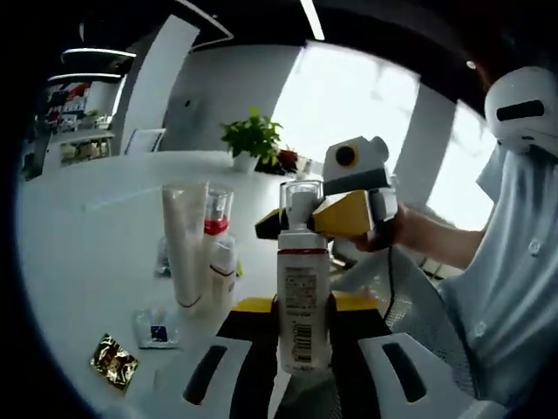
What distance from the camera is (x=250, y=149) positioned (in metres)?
0.914

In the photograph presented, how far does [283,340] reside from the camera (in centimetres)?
8.8

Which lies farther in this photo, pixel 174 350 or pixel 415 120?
pixel 415 120

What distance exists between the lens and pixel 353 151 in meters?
0.190

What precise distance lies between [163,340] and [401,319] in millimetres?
299

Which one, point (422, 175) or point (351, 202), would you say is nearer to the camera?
point (351, 202)

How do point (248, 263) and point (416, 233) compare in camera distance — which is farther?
point (248, 263)

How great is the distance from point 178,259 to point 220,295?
0.277ft

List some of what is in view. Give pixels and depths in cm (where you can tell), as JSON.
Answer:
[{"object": "tall white tube", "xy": [184, 244], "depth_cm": 14.8}, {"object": "pump bottle", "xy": [302, 297], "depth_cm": 9.0}, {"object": "white table", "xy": [96, 218]}, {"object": "red collar", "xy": [216, 227], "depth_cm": 20.0}, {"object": "gold wrapper", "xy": [114, 360]}, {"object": "small flat packet", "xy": [157, 330]}]

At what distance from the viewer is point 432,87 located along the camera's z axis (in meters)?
1.656

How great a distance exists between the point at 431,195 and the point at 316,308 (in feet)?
8.641

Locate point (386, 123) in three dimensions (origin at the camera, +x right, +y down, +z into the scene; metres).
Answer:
(1.150, -1.182, 1.990)

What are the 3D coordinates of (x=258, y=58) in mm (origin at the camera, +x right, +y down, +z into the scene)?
(-569, -2261, 1909)

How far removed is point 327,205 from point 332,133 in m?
2.317

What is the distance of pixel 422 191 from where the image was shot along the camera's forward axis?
2055 mm

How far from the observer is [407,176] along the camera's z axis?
2.049m

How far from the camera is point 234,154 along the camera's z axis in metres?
0.897

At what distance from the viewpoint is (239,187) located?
2.457 feet
